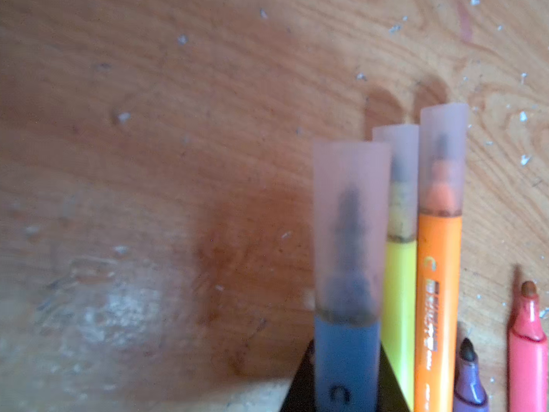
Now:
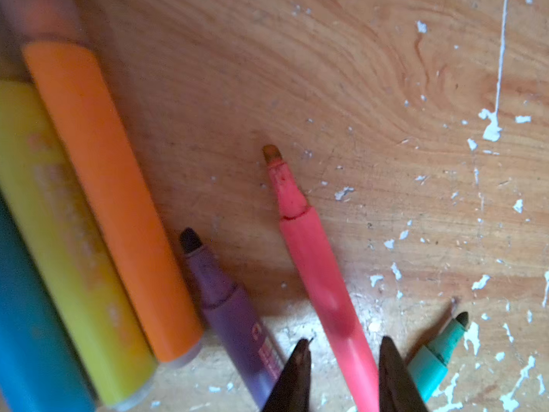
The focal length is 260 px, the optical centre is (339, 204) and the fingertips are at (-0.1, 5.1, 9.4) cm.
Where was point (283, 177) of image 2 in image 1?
[535, 308]
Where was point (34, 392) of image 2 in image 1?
out of view
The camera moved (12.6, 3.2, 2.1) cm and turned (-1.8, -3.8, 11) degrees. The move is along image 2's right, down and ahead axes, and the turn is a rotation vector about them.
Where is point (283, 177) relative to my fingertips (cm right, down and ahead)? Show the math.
Match in image 1: (535, 308)
Lens distortion: small
Without the rotation = (535, 308) rotated by (1.8, 3.8, -11) degrees = (578, 262)
Shift in x = 578 - 283 = 295 px
Pixels from centre = 578 - 339 = 239 px
Depth = (focal length × move right - pixels from centre × move ahead) / shift = (260 × 12.6 - 239 × 2.1) / 295 = (3276 - 501.9) / 295 = 2774.1 / 295 = 9.4 cm
Right of the camera = (x - centre x) × depth / focal length = (283 - 339) × 9.4 / 260 = -2.0 cm
Down from the camera = (y - centre y) × depth / focal length = (177 - 204) × 9.4 / 260 = -1.0 cm
From the fingertips = (right, down, depth) - fingertips = (-2.0, -1.0, 9.4) - (-0.1, 5.1, 9.4) = (-1.9, -6.1, 0.0) cm
Would closing now pinch that exact spot? no
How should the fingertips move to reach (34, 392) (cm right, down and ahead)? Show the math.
Match in image 1: out of view, so can't triangulate
Depth by eye ≈ 7.9 cm
Right of the camera ≈ -9.3 cm
Down from the camera ≈ 5.3 cm
From the fingertips = (right, down, depth) - fingertips = (-9.3, 5.3, 7.9) - (-0.1, 5.1, 9.4) = (-9.2, 0.2, -1.5) cm
Would closing now pinch that exact spot? no
